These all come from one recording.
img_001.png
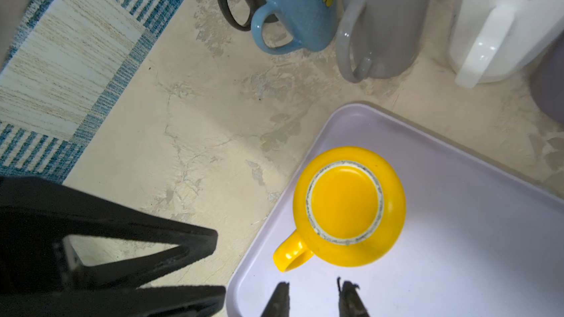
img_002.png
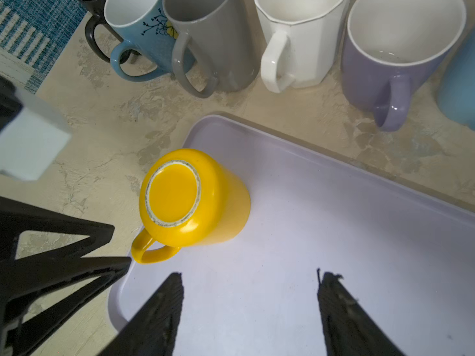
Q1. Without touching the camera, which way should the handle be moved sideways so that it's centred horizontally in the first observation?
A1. left

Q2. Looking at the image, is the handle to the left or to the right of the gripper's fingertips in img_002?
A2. left

